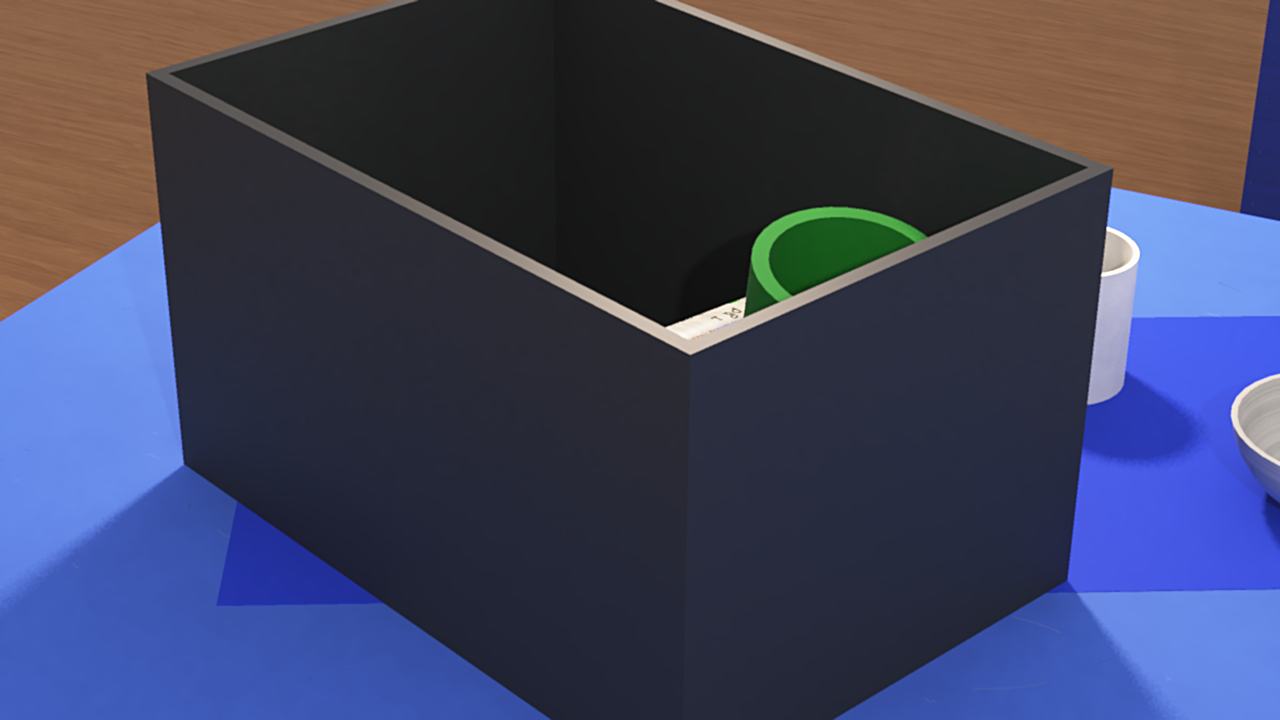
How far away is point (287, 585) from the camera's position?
3.830ft

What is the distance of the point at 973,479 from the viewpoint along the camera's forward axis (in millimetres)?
1085

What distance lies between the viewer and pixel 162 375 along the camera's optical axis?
1350 millimetres

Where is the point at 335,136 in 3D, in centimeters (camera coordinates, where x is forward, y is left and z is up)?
(124.5, 15.7, 11.6)

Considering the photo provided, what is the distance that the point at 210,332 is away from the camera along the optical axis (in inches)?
47.10

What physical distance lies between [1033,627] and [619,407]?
28.7 centimetres

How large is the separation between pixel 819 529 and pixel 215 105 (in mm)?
351

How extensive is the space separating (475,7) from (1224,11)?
3030mm

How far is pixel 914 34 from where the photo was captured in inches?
156.53

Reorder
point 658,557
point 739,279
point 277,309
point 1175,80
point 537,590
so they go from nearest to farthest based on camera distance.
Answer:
1. point 658,557
2. point 537,590
3. point 277,309
4. point 739,279
5. point 1175,80

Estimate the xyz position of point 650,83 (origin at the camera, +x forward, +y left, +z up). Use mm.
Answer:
(1278, -6, 147)

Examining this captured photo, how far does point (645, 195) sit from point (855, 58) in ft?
8.601

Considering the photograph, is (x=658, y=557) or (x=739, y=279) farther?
(x=739, y=279)

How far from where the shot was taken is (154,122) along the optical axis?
116.9 cm

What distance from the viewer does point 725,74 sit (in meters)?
1.231

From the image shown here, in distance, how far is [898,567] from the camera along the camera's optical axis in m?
1.069

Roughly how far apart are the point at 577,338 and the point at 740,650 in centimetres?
15.2

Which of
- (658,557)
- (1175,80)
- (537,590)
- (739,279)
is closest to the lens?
(658,557)

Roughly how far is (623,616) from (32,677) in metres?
0.289

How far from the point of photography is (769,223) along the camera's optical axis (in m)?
1.243

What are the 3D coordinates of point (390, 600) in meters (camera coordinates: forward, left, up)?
(1.149, 0.119, -0.115)

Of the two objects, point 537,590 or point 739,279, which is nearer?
point 537,590
